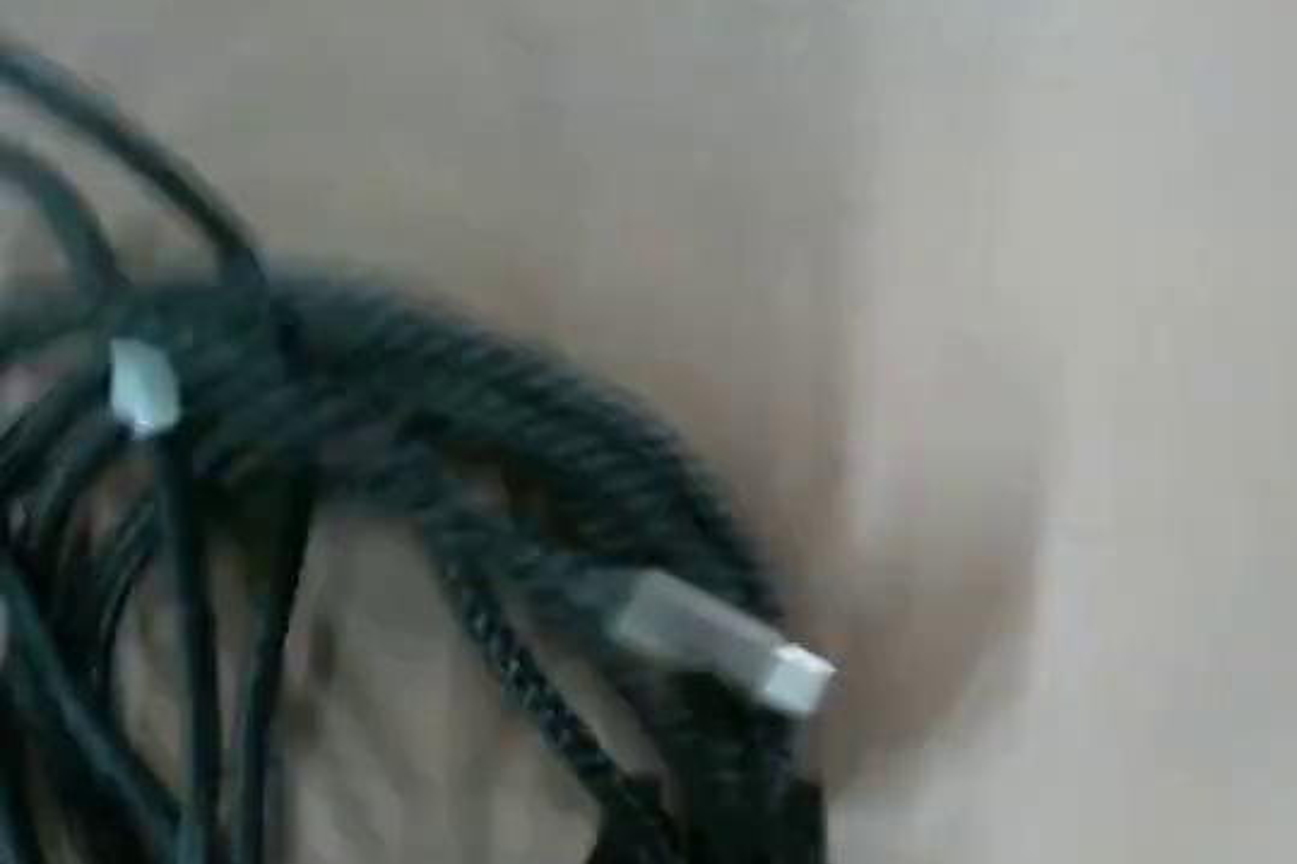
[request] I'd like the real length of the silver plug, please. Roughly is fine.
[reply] Somewhere around 1 inch.
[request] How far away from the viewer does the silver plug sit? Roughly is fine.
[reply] 5 inches.
